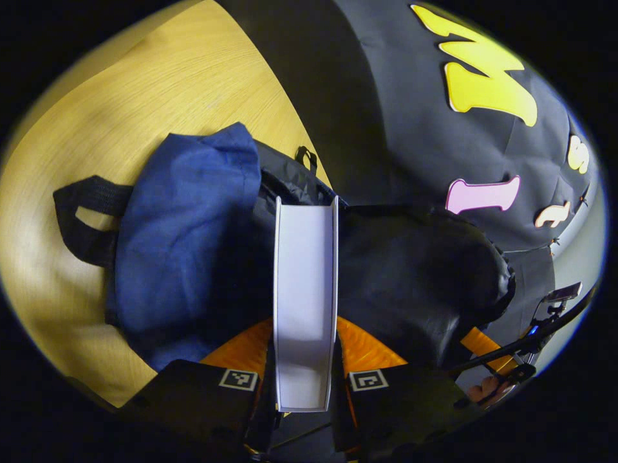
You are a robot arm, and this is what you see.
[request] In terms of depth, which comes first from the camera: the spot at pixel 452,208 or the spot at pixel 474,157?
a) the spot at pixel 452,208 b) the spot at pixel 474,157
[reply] b
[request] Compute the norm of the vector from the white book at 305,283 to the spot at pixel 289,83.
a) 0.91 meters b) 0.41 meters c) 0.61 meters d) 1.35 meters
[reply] b
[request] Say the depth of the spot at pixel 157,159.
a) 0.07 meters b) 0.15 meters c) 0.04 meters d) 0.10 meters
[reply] d
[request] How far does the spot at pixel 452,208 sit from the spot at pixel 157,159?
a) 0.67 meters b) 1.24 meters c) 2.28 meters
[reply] a
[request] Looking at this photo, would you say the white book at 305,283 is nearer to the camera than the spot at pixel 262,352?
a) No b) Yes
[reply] a
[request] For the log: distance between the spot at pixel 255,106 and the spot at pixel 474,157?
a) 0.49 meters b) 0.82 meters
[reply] a
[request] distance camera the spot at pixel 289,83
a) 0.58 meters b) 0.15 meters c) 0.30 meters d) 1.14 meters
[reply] c
